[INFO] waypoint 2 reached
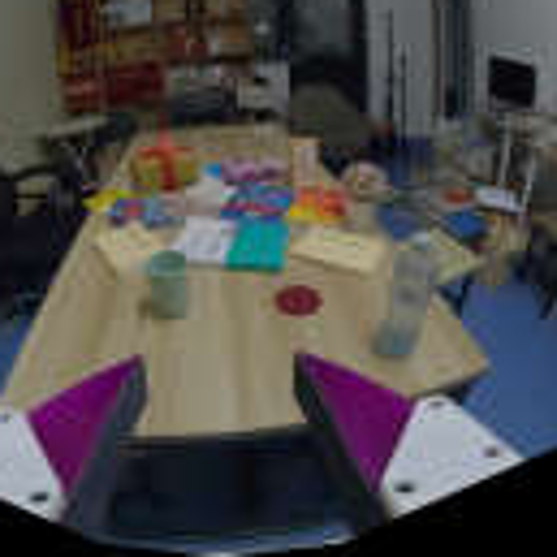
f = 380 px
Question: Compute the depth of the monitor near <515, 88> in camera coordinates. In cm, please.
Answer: About 221 cm.

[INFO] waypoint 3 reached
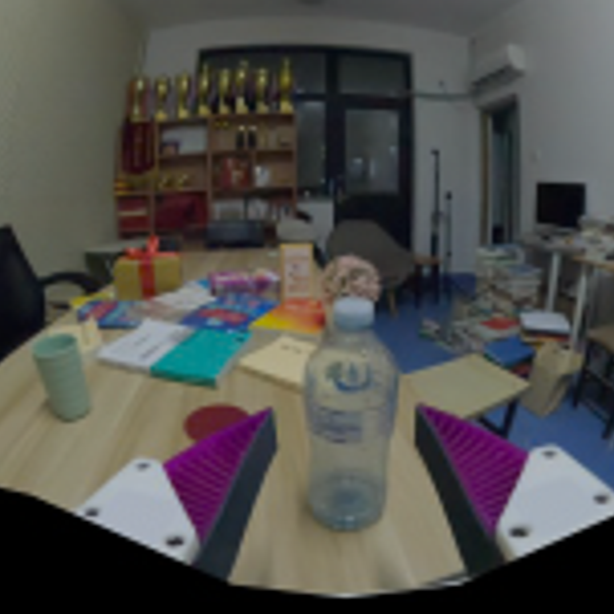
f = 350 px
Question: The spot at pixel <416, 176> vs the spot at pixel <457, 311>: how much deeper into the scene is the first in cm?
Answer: About 96 cm.

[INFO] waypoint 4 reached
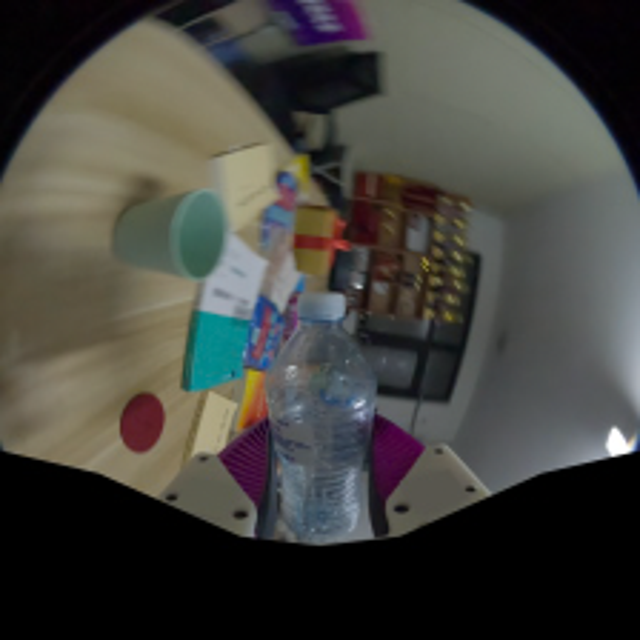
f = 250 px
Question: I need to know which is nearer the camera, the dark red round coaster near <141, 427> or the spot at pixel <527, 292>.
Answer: The dark red round coaster near <141, 427>.

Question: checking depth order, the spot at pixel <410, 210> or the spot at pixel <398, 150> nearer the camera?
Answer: The spot at pixel <398, 150>.

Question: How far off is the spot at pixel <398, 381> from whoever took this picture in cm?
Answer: About 365 cm.

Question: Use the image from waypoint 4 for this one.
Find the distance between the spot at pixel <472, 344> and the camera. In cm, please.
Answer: About 331 cm.

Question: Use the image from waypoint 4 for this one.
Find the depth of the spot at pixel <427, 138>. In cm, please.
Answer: About 168 cm.

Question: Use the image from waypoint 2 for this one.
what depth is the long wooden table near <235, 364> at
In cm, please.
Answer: About 60 cm.

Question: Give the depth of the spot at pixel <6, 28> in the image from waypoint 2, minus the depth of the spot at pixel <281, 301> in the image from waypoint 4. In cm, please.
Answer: 95 cm.

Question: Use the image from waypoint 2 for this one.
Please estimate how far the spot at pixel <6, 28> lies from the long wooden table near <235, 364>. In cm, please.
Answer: About 278 cm.

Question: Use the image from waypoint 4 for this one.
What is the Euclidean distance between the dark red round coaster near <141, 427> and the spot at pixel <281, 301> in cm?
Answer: About 52 cm.

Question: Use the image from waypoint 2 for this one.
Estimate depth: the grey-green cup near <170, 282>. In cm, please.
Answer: About 63 cm.

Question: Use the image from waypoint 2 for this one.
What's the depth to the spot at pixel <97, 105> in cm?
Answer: About 302 cm.

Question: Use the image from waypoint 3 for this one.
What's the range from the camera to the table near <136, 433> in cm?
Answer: About 41 cm.

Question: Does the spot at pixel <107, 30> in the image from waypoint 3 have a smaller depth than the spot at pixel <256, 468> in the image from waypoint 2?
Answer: No.

